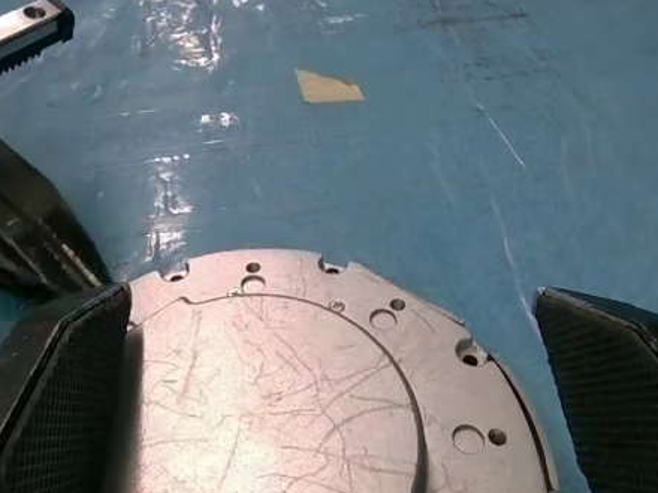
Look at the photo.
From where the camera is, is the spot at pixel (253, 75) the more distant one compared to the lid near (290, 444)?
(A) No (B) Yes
(B)

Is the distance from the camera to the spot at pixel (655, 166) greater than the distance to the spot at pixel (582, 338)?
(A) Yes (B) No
(A)

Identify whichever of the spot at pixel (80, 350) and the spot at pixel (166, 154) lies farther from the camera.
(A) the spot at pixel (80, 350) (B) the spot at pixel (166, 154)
(B)

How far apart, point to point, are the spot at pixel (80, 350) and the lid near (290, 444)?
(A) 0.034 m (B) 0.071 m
(A)

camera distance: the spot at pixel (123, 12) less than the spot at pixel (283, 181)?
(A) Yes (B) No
(B)

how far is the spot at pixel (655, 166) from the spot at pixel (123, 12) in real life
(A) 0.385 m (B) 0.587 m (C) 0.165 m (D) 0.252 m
(D)

